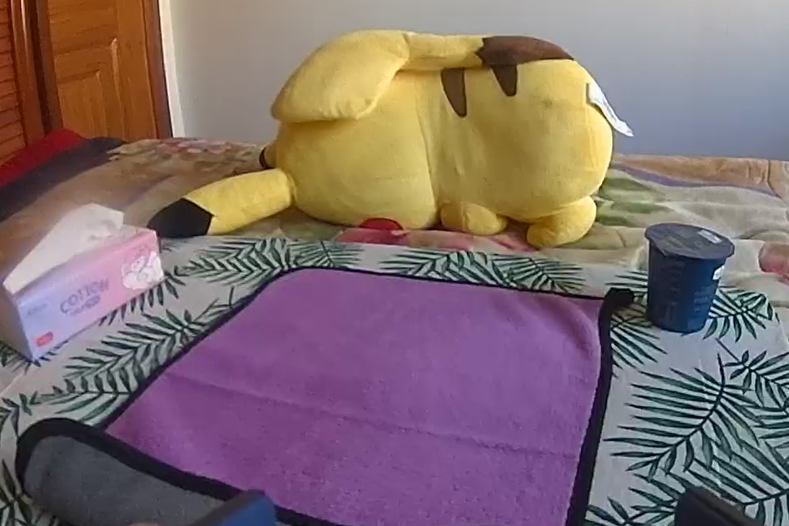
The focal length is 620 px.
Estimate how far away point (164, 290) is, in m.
0.495
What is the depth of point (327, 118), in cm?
59.6
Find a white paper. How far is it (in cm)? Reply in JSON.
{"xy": [88, 225], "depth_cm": 43.8}
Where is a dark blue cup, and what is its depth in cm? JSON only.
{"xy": [689, 255], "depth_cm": 41.2}
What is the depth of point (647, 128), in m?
1.518
